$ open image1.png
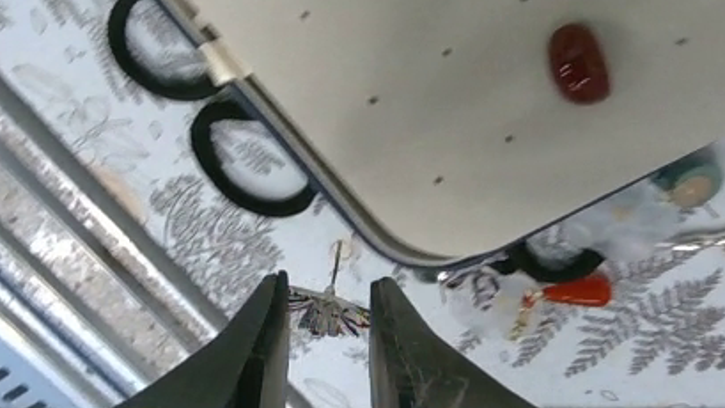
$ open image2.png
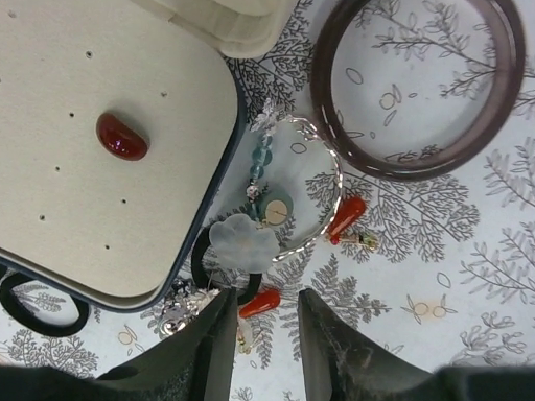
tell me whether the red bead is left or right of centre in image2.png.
left

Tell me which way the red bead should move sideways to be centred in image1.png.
left

